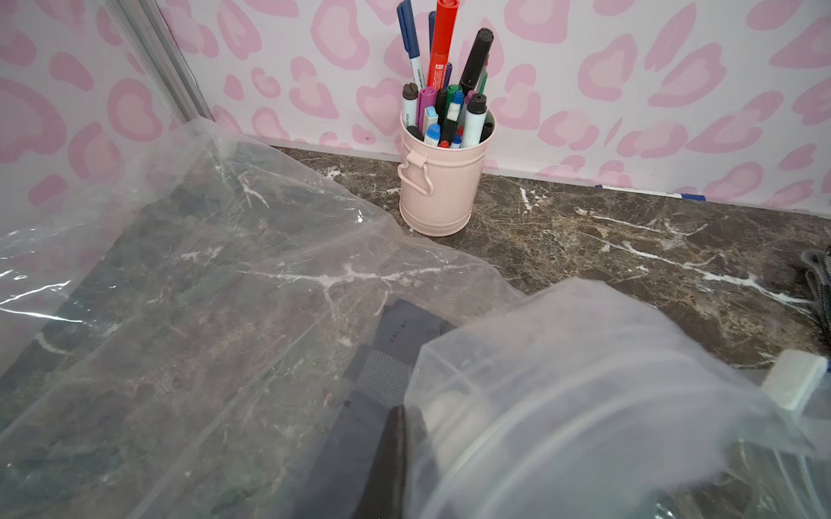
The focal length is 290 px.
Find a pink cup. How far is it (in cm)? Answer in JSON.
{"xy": [439, 174], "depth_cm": 27.6}
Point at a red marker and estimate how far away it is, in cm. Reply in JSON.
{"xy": [442, 36], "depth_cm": 21.7}
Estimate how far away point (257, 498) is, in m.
0.214
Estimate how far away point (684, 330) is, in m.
0.291
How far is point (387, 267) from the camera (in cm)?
32.3
